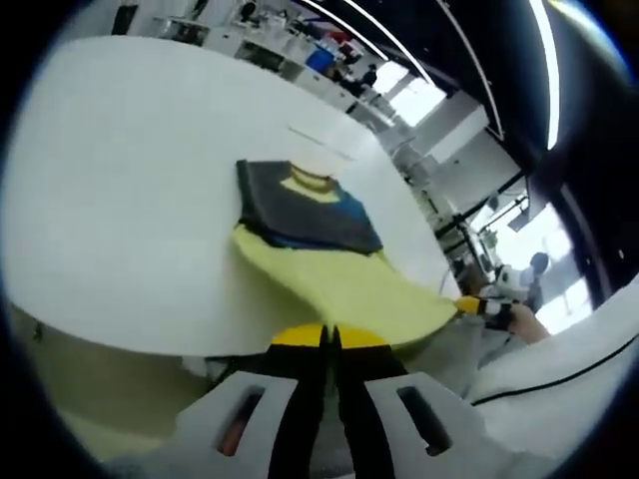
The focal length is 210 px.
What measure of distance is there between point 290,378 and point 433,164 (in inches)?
163.87

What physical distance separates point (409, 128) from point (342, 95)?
962 millimetres

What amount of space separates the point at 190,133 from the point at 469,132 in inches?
199.88

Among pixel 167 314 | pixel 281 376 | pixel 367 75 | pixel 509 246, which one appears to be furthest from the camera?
pixel 367 75

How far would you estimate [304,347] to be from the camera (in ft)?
0.284

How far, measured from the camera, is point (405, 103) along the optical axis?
5880 millimetres

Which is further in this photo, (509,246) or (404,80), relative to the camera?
(404,80)

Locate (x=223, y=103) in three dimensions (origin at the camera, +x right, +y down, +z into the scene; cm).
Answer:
(-28.2, -35.2, 43.7)

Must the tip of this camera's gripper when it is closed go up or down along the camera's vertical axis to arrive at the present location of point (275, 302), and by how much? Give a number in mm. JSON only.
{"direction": "down", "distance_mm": 40}

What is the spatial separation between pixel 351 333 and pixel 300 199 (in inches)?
12.34

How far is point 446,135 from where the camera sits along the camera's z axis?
3.548m

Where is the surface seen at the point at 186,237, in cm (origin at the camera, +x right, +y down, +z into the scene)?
(-18.1, 0.3, 22.6)

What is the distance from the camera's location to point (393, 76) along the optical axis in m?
6.189

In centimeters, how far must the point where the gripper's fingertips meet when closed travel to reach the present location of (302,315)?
16.8

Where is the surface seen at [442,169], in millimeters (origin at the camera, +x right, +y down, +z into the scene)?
(2988, -1702, 4774)

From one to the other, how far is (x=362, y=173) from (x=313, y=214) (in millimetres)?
426

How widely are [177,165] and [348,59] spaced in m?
5.397

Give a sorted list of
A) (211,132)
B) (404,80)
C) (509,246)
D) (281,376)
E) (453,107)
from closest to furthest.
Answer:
(281,376), (211,132), (509,246), (453,107), (404,80)

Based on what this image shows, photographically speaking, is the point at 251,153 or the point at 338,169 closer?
the point at 251,153

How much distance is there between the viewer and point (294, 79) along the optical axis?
77.11 inches

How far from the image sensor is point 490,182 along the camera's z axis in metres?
3.772

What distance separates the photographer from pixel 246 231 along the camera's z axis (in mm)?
278

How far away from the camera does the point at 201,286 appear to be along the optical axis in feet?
0.684

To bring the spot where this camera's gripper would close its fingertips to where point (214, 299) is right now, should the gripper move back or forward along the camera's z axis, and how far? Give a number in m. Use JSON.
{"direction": "forward", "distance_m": 0.087}

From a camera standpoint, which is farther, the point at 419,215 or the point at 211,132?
the point at 419,215

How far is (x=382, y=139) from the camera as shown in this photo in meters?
2.422

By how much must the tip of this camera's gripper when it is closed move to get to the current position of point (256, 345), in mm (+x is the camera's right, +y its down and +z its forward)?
(-81, 79, 88)
